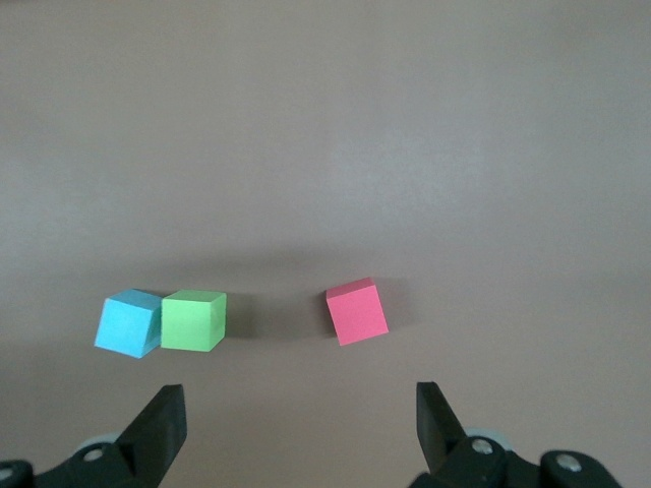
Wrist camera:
fingertip distance (the red block) - 30 cm
the light blue cube lateral side vs the fingertips - Left
forward end effector travel left to the light blue cube - 30 cm
